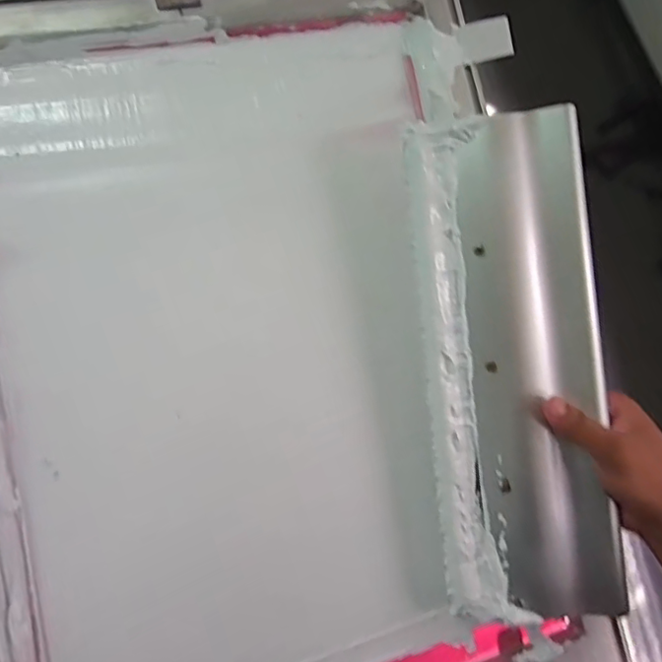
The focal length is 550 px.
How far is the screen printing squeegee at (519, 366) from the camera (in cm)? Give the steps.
Edges: (506, 114), (558, 618)
True size ≈ 40.9 cm
Size in pixels = √((558 − 506)² + (618 − 114)²) = 507 px
Depth = focal length × true size ÷ size in pixels = 550 × 40.9 ÷ 507 = 44.4 cm
